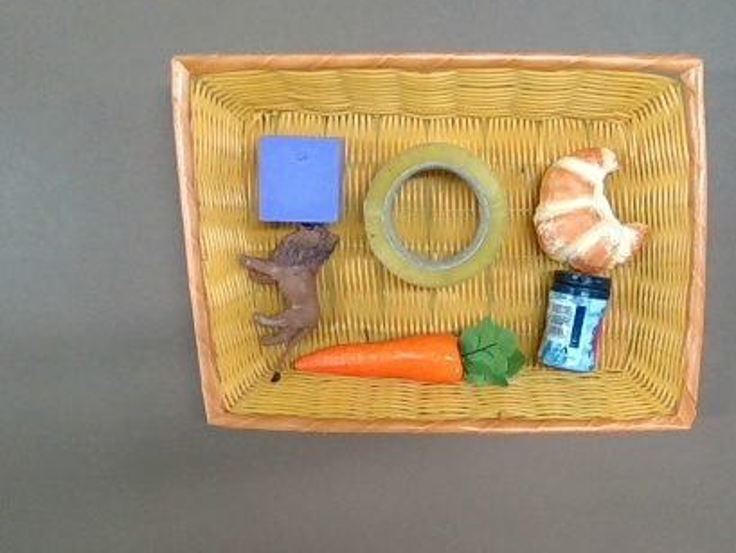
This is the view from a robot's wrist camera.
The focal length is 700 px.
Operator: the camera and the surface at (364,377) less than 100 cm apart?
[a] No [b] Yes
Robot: b
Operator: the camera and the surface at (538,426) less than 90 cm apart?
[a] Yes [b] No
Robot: a
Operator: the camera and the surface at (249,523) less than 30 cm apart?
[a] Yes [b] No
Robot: b
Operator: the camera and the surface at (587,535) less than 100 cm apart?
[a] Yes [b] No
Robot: a
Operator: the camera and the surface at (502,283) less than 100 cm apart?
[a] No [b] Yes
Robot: b
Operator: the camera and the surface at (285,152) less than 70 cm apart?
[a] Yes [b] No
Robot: a
